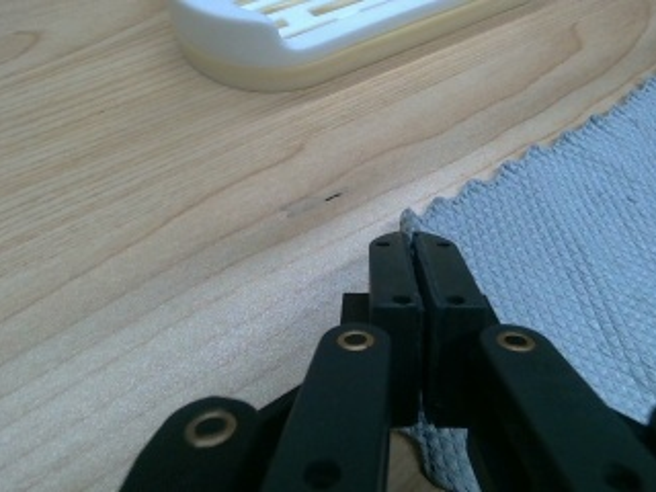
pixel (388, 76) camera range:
158 millimeters
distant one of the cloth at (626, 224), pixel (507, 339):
the cloth at (626, 224)
